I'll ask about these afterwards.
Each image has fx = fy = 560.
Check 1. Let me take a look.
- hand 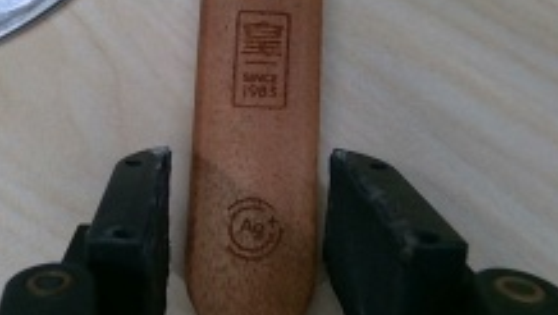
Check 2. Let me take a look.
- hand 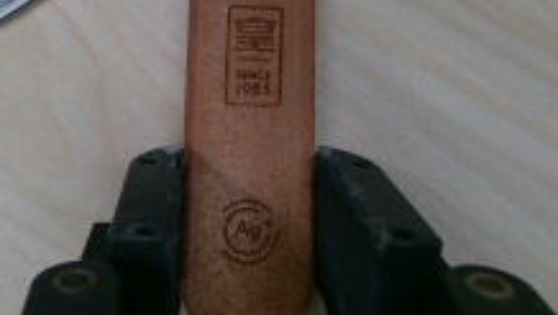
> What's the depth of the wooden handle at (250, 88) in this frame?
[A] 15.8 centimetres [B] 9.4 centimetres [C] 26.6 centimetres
[B]
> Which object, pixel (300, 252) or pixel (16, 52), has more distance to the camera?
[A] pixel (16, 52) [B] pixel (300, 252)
[A]
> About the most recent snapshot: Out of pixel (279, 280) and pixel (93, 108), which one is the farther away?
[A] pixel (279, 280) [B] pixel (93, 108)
[B]
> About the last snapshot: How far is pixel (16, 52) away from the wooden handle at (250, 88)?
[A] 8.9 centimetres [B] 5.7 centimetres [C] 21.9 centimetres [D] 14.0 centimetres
[B]
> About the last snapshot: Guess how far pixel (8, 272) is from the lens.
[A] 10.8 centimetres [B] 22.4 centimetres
[A]
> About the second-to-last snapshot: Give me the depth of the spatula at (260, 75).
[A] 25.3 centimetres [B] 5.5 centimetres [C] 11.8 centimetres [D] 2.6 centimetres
[C]
